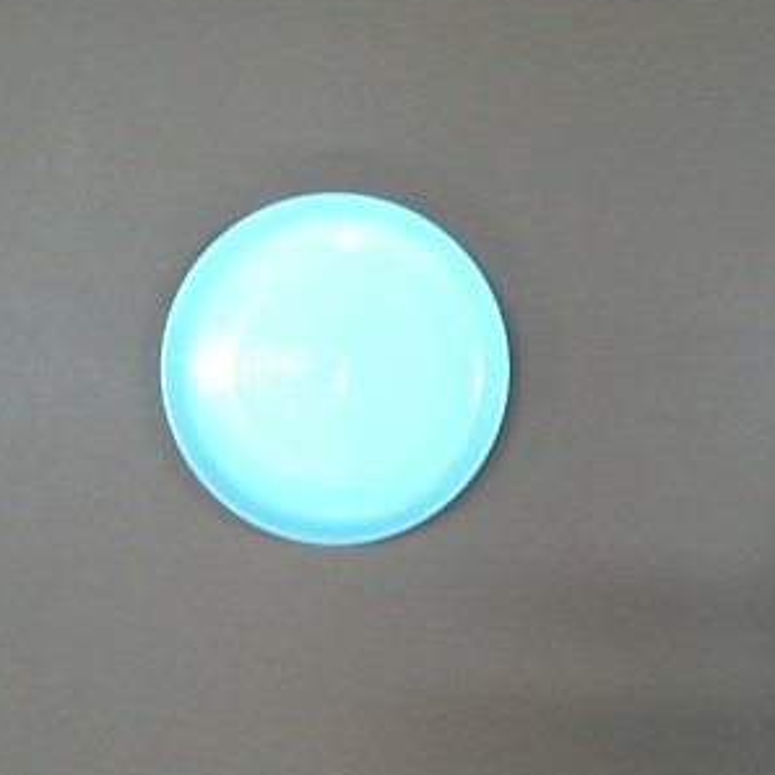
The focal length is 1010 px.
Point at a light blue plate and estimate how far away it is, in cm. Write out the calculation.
Location: (334, 339)
Edge pixels: (335, 193), (335, 544)
Apparent span = 544 − 193 = 351 px
Real span ≈ 18.7 cm
Distance = focal length × real span ÷ apparent span = 1010 × 18.7 ÷ 351 = 53.8 cm
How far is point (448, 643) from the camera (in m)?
0.566
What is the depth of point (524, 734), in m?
0.571
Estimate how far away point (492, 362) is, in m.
0.544
